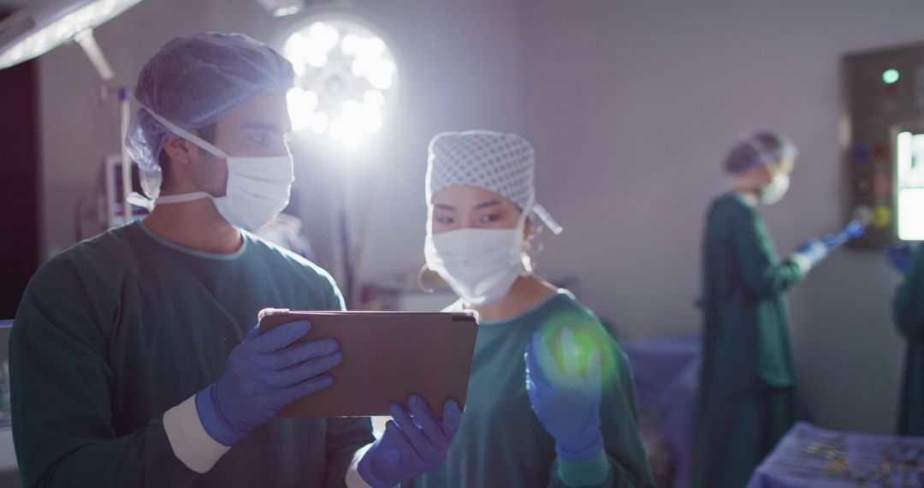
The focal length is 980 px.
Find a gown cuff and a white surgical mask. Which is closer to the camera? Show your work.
Gown cuff: at (192, 437), depth ≈ 108.3 cm
White surgical mask: at (242, 185), depth ≈ 120.5 cm
Compare the depths: 108.3 < 120.5
Closer: gown cuff
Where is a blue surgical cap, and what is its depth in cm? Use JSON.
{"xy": [199, 86], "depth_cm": 118.7}
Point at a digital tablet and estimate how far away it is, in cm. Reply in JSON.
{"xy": [385, 359], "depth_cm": 109.5}
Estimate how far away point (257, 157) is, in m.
1.211
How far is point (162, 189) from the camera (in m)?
1.214
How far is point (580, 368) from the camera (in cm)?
124.9
